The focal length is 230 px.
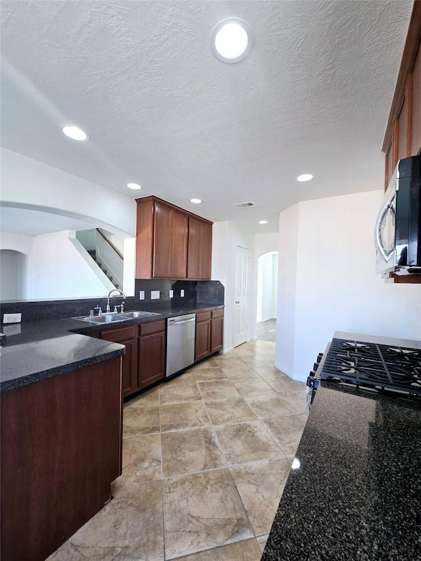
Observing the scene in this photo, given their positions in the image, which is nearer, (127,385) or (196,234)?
(127,385)

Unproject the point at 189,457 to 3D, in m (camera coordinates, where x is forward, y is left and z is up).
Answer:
(1.79, 0.17, -1.39)

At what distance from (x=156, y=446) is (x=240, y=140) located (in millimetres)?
2575

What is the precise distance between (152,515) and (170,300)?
3.02 meters

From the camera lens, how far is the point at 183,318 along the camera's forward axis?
3.26 metres

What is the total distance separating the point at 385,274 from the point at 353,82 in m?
1.07

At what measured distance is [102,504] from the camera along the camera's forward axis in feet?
4.55

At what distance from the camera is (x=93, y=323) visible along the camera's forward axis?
219cm

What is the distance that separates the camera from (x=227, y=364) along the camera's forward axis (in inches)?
150

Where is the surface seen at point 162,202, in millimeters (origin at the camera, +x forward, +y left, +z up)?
(3252, 688, 1105)

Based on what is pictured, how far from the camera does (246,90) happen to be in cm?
132

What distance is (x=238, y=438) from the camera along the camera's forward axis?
79.0 inches

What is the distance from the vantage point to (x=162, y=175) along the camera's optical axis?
2.44 metres

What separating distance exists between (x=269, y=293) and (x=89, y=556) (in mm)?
7988

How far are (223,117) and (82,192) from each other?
1.85m

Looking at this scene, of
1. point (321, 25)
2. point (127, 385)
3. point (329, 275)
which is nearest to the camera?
point (321, 25)

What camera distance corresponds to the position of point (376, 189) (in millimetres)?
2715

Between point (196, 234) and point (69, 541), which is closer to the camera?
point (69, 541)

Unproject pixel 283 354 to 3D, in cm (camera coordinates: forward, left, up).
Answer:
(350, -111, -114)

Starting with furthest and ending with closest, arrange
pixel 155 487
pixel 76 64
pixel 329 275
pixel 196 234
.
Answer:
pixel 196 234 > pixel 329 275 > pixel 155 487 > pixel 76 64

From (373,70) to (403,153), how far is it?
1.53 feet

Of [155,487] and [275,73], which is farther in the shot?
[155,487]

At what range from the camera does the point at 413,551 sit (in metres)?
0.41
